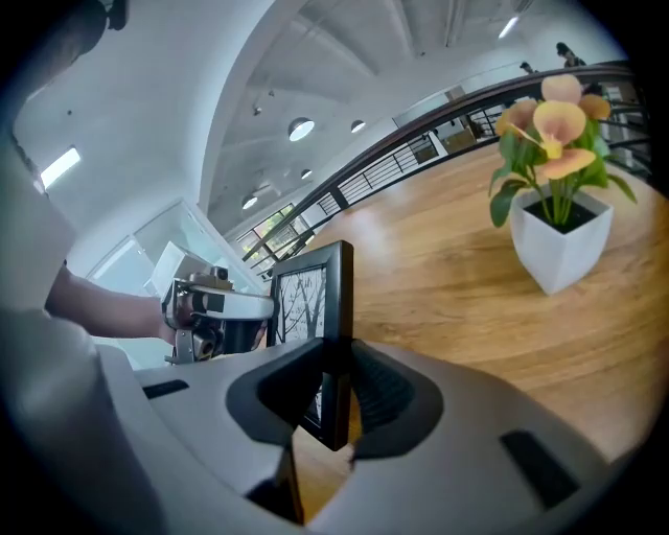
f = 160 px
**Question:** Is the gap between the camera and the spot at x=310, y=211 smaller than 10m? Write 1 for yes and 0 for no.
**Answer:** 1

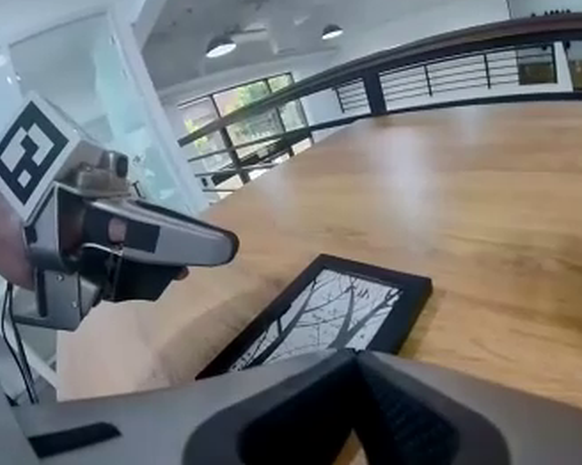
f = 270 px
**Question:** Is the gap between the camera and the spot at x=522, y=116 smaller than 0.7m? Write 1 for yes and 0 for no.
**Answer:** 1

